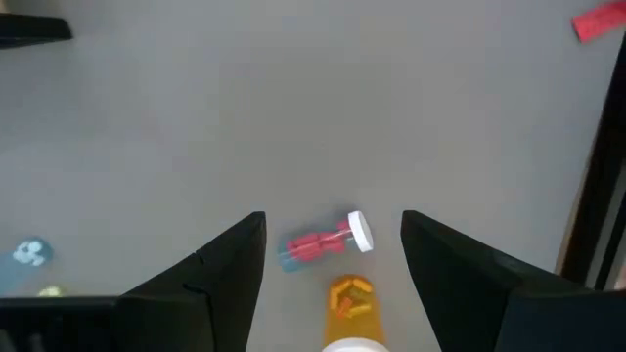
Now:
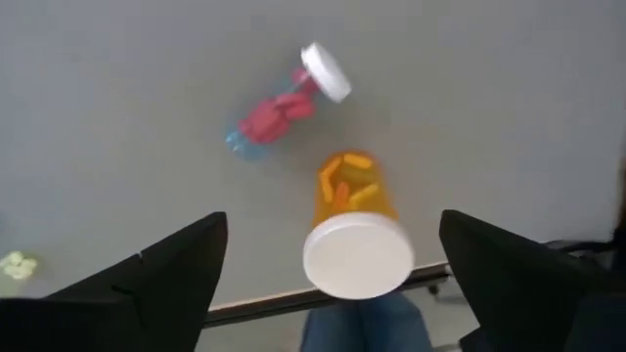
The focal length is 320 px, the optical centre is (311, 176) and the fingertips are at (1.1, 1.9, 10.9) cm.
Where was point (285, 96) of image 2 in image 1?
[327, 237]
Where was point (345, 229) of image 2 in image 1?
[350, 350]
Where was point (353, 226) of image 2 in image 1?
[355, 349]
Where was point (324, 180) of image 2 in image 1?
[334, 294]
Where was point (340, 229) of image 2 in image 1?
[347, 350]
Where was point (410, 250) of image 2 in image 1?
out of view
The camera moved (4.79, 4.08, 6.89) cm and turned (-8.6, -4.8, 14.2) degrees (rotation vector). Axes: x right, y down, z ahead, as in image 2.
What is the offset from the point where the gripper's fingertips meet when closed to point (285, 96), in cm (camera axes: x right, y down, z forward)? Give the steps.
In image 1: (327, 237)
Lens distortion: small
With the camera's turn undone = (327, 237) rotated by (8.6, 4.8, -14.2) degrees = (362, 180)
Shift in y = 180 - 96 = 84 px
Pixels from centre = 180 - 176 = 4 px
Depth = (focal length × move down - pixels from centre × move ahead) / shift = (320 × 4.08 - 4 × 6.89) / 84 = (1305.6 - 27.56) / 84 = 1278.04 / 84 = 15.2 cm
Right of the camera = (x - centre x) × depth / focal length = (285 - 311) × 15.2 / 320 = -1.2 cm
Down from the camera = (y - centre y) × depth / focal length = (96 - 176) × 15.2 / 320 = -3.8 cm
Offset = (right, down, depth) - fingertips = (-1.2, -3.8, 15.2) - (1.1, 1.9, 10.9) = (-2.3, -5.7, 4.3) cm
Between the fingers? no
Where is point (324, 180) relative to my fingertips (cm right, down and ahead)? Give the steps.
In image 1: (334, 294)
Lens distortion: small
With the camera's turn undone = (334, 294) rotated by (8.6, 4.8, -14.2) degrees = (381, 231)
Shift in x = 381 - 324 = 57 px
Pixels from centre = 381 - 311 = 70 px
Depth = (focal length × move right - pixels from centre × move ahead) / shift = (320 × 4.79 - 70 × 6.89) / 57 = (1532.8 - 482.3) / 57 = 1050.5 / 57 = 18.4 cm
Right of the camera = (x - centre x) × depth / focal length = (324 - 311) × 18.4 / 320 = 0.7 cm
Down from the camera = (y - centre y) × depth / focal length = (180 - 176) × 18.4 / 320 = 0.2 cm
Offset = (right, down, depth) - fingertips = (0.7, 0.2, 18.4) - (1.1, 1.9, 10.9) = (-0.4, -1.7, 7.5) cm
Between the fingers? no
